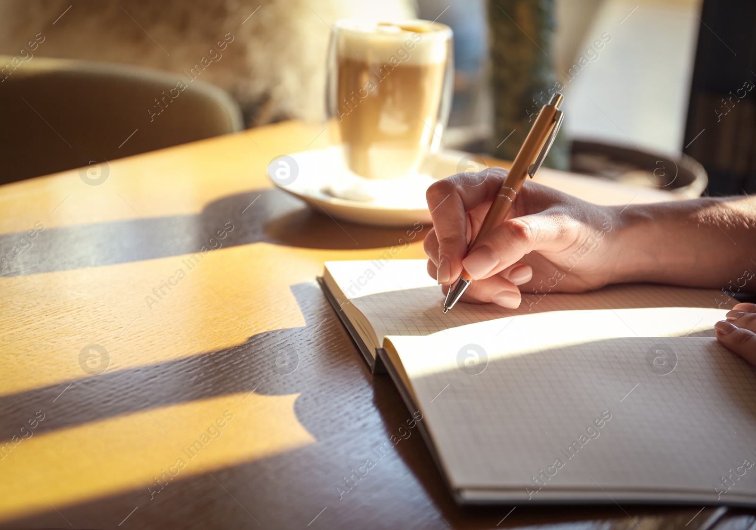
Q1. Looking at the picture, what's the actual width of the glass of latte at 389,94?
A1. 8.1 centimetres

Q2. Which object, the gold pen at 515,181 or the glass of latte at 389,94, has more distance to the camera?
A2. The glass of latte

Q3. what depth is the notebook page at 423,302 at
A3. 44.8 centimetres

